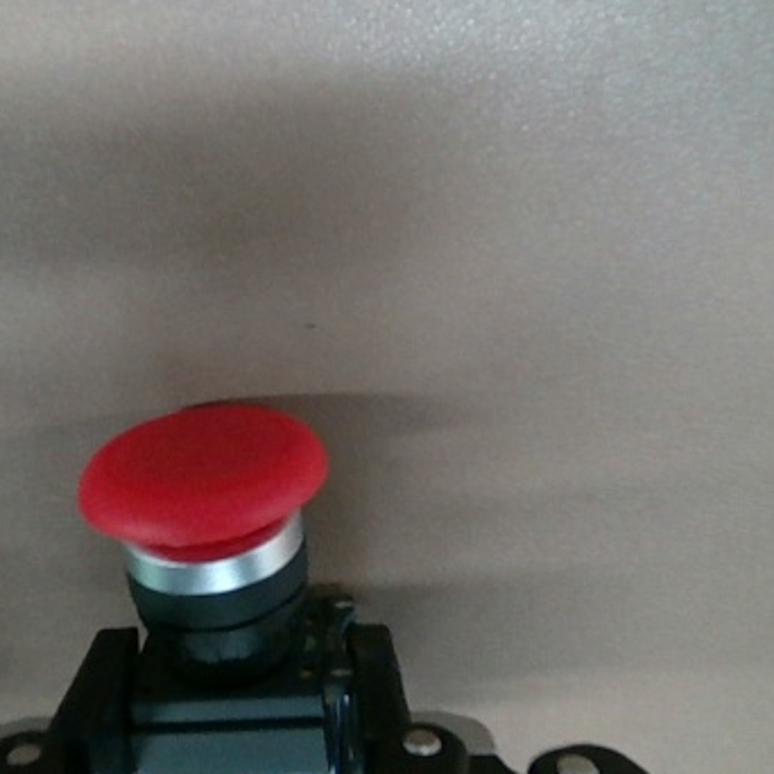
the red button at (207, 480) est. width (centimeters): 3.9
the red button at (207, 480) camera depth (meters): 0.137
